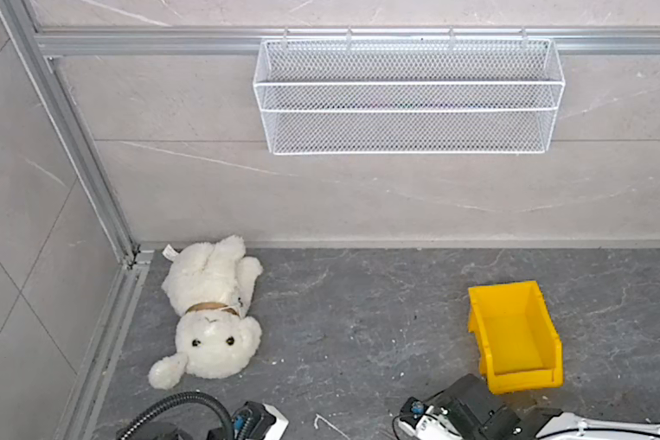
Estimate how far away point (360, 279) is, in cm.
118.5
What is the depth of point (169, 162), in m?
1.115
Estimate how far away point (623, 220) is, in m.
1.232
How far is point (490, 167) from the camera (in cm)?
113.5
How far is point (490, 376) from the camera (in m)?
0.984
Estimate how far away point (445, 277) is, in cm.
119.0
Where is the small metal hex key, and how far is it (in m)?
(332, 425), 0.988 m
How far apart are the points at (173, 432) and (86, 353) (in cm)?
63.0
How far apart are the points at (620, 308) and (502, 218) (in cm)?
28.0
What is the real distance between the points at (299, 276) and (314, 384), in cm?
25.0
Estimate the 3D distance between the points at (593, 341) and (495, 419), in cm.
42.5
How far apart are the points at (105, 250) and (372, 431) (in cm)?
65.3
